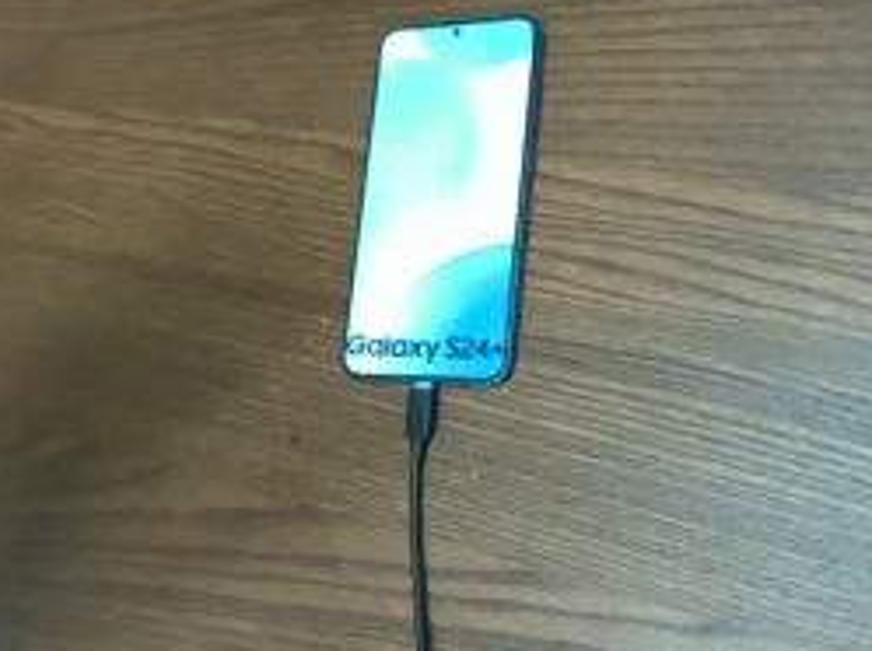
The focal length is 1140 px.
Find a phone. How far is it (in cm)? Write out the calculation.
Position in the image: (457, 71)
Opposite edges: (427, 381), (460, 22)
Size in pixels = √((460 − 427)² + (381 − 22)²) = 361 px
Actual size ≈ 15.8 cm
Depth = focal length × actual size / size in pixels = 1140 × 15.8 / 361 = 49.9 cm
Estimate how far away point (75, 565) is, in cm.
53.0
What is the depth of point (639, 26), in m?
0.471
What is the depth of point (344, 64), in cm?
52.6
